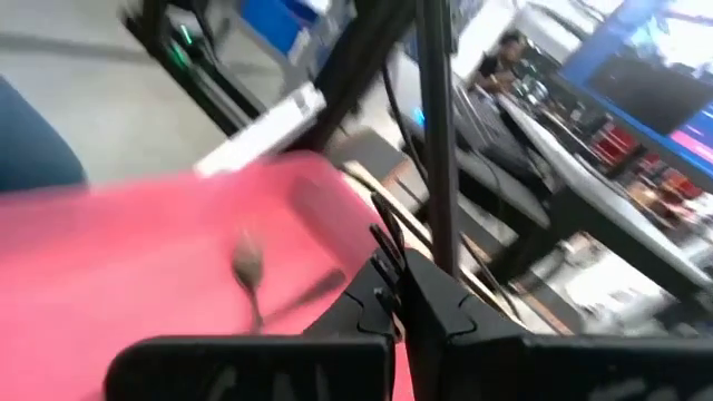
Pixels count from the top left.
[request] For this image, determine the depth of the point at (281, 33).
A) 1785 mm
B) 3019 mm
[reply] A) 1785 mm
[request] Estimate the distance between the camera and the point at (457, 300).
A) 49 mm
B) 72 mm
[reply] B) 72 mm
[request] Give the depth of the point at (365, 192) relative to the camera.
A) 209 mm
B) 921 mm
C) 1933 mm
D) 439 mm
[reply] D) 439 mm
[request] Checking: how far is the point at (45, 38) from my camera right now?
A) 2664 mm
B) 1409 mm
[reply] B) 1409 mm
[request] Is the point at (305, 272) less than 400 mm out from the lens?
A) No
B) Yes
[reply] B) Yes
